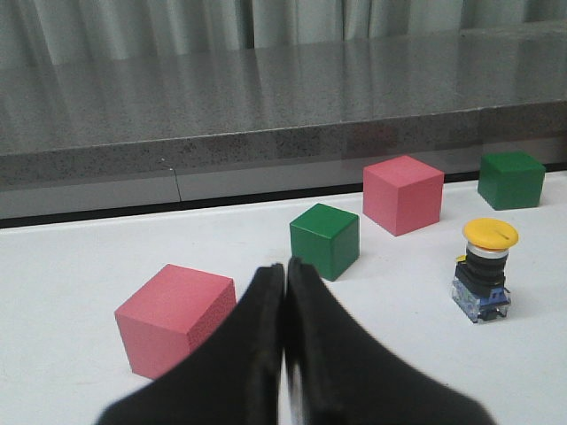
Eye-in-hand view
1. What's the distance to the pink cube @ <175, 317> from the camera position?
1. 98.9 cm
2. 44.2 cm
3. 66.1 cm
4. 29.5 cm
4. 29.5 cm
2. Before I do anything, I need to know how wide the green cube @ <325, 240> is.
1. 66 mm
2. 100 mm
1. 66 mm
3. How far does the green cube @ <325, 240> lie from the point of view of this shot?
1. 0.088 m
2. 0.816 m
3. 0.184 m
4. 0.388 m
4. 0.388 m
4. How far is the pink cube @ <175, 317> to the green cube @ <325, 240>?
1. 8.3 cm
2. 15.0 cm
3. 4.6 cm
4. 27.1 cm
2. 15.0 cm
